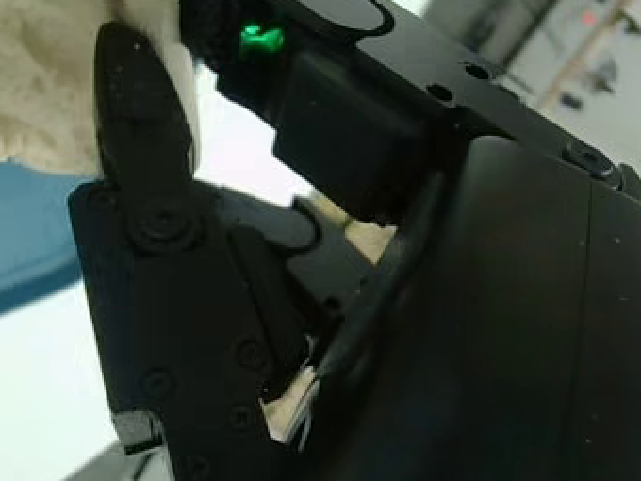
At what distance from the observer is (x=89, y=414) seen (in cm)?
47.6

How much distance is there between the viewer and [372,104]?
9.6cm

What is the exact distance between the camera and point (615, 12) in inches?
123.43

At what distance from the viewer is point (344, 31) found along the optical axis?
0.099 meters

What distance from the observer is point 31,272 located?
26.4 centimetres

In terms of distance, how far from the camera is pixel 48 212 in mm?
247

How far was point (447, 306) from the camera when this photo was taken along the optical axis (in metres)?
0.061

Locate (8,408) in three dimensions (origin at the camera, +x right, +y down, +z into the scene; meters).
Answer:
(-0.198, 0.106, 0.345)

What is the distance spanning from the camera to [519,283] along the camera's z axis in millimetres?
64

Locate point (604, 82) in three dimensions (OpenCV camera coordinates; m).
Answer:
(1.777, -0.990, 3.679)

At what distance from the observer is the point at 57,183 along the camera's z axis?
240 millimetres

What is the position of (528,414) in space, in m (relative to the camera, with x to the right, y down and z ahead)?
(0.020, 0.017, 0.056)
